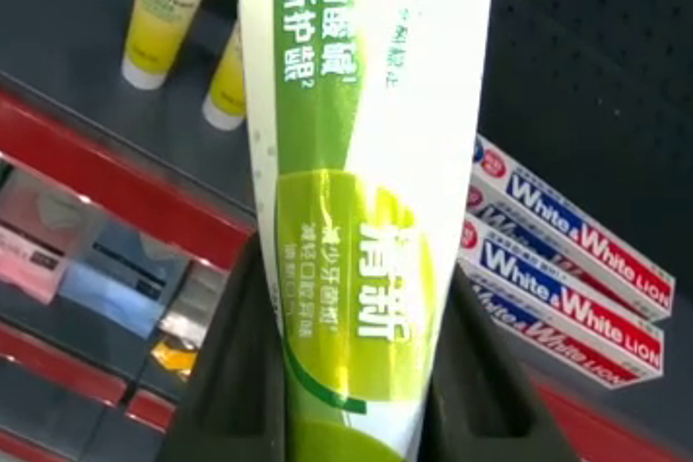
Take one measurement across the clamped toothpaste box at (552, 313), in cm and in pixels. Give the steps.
True size ≈ 5.1 cm
Opposite edges: (534, 343), (574, 278)
Size in pixels = sqrt((574 - 534)^2 + (343 - 278)^2) = 76 px
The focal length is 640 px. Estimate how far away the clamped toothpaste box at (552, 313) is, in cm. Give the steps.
Distance = focal length * true size / size in pixels = 640 * 5.1 / 76 = 42.9 cm
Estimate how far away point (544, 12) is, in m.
0.552
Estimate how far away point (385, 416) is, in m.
0.086
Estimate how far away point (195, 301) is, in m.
0.784
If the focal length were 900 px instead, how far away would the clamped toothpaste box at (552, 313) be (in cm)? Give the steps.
Distance = focal length * true size / size in pixels = 900 * 5.1 / 76 = 60.4 cm
